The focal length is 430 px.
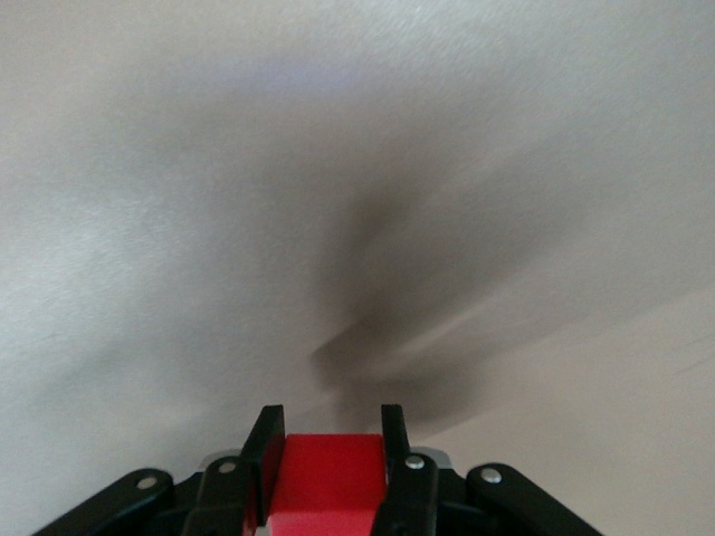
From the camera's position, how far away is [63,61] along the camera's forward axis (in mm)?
127

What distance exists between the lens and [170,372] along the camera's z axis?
0.569ft

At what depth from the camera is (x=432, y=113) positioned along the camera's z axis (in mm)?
133

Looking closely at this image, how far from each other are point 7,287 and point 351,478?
0.468ft

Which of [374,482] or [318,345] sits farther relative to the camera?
[318,345]

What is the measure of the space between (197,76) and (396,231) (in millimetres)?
79

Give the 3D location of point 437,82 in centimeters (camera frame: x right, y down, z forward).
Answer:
(2.3, -5.6, 12.9)

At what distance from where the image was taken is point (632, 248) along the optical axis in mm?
150

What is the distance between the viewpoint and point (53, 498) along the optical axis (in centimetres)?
20.4

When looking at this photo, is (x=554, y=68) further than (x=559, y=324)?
No

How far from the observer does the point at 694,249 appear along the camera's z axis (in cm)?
15.0

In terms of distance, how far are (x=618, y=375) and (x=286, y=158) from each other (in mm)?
153

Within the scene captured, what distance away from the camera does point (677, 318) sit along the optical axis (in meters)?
0.161

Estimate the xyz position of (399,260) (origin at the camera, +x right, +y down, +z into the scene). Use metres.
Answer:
(0.014, -0.003, 0.153)

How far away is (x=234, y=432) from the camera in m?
0.186

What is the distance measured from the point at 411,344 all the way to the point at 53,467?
173mm
